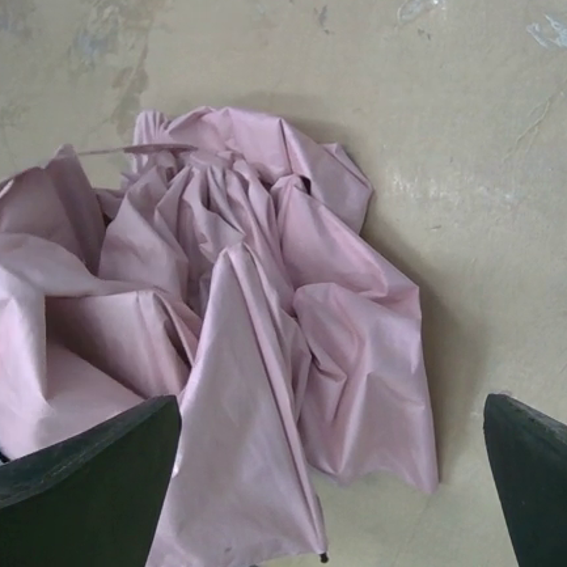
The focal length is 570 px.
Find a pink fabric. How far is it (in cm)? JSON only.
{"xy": [300, 345], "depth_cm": 26.8}
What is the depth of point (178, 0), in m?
0.41
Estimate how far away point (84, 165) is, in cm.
49.6
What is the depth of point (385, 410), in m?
0.27
